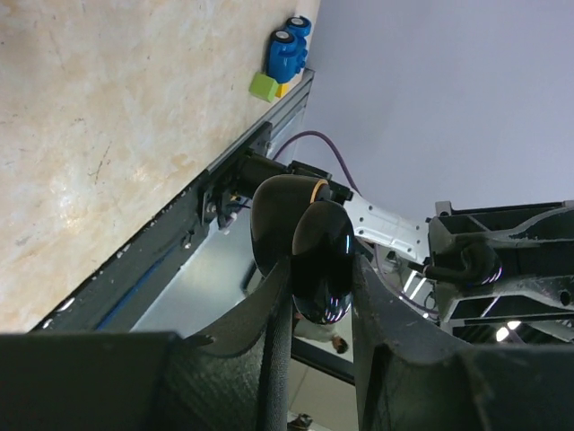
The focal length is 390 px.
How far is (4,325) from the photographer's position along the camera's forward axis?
10.20 inches

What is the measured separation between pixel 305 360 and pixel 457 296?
4460 mm

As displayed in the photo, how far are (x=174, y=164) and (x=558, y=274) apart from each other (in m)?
0.324

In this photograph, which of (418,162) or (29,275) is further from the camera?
(418,162)

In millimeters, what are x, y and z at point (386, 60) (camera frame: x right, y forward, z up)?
(178, 677, 277)

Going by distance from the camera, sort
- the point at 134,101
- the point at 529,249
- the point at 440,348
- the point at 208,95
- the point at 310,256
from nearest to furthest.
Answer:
the point at 440,348
the point at 310,256
the point at 529,249
the point at 134,101
the point at 208,95

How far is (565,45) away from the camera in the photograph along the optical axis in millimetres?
555

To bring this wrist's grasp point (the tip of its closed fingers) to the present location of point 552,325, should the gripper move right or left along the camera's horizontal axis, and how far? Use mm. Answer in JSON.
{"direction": "right", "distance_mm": 157}

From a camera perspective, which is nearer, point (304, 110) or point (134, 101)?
point (134, 101)

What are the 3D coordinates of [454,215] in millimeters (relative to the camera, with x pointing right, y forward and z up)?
(105, 234, 0)

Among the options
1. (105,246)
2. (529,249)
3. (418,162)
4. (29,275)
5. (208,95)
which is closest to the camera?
(529,249)

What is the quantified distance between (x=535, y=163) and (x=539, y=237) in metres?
0.592

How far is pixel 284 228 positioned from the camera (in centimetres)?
15.1

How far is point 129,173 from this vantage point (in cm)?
31.7

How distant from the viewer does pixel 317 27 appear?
0.693 meters

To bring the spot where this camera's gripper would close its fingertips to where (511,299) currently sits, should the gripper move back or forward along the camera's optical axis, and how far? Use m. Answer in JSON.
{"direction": "forward", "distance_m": 0.062}

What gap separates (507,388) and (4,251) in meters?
0.271

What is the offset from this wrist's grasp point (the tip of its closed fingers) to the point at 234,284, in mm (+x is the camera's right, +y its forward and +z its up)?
(-123, 680, -125)

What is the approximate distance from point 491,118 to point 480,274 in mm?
612

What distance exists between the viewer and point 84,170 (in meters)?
0.268

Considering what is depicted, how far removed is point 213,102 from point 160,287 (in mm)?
216

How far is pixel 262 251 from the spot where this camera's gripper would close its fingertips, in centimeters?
2.7

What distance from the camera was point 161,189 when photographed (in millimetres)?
379

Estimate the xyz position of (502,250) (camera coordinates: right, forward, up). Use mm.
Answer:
(111, 189, -18)

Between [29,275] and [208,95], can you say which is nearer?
[29,275]

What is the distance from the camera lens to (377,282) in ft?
0.369

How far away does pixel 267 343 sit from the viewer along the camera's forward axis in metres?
0.073
